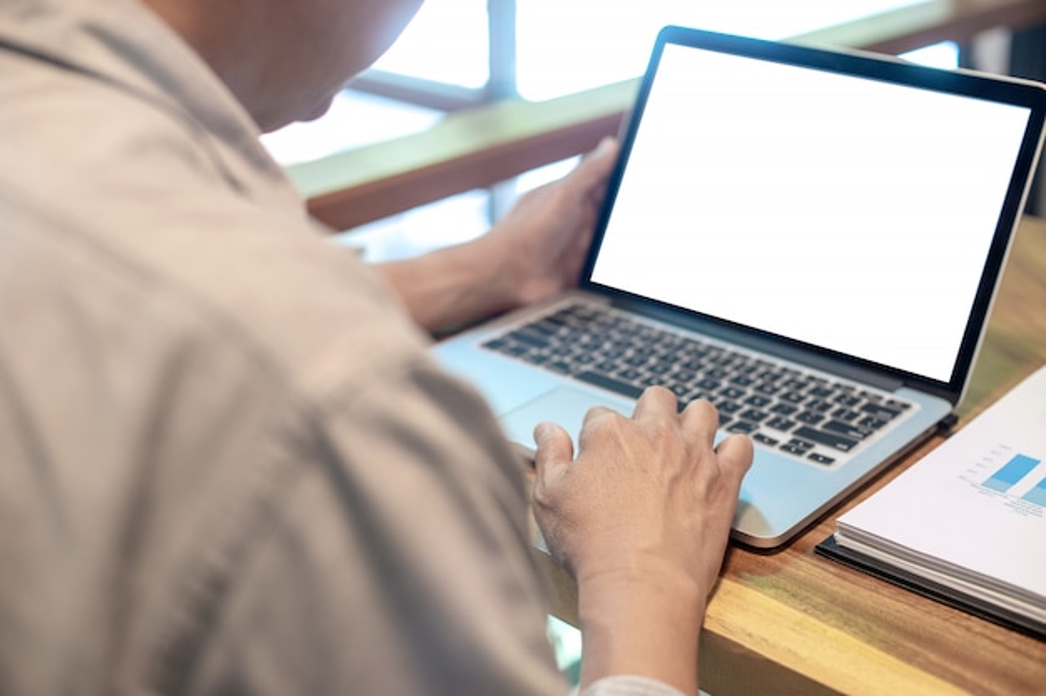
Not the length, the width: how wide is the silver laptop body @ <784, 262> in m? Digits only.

0.30

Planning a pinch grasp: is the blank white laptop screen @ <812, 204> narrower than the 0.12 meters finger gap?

Nope.

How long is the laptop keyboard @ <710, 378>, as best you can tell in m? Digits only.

0.26

